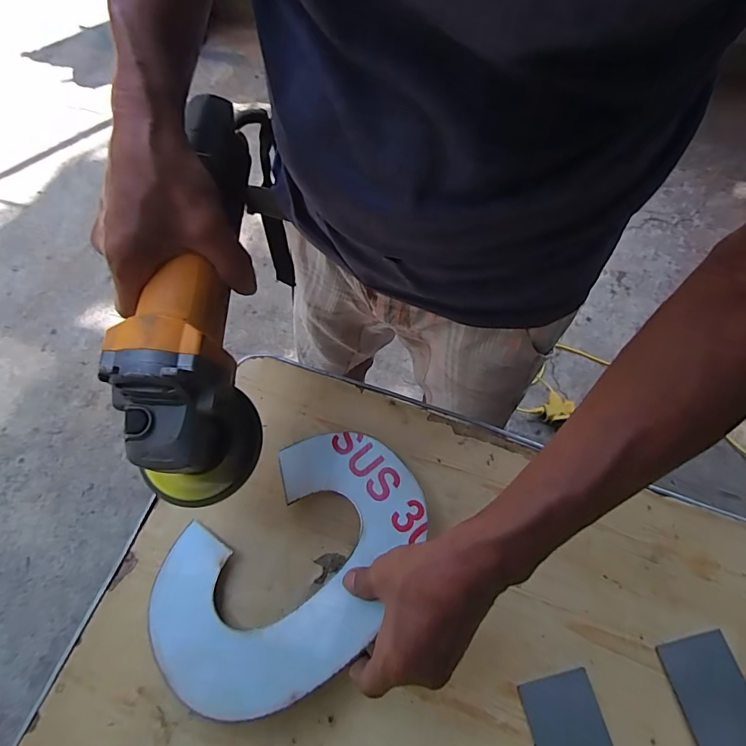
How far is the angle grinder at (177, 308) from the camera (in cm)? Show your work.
Opposite edges: (194, 96), (214, 504)
Actual span ≈ 28.5 cm
Span in the image = √((214 − 194)² + (504 − 96)²) = 408 px
Focal length ≈ 440 px
Distance from the camera = focal length × actual span / span in the image = 440 × 28.5 / 408 = 30.7 cm
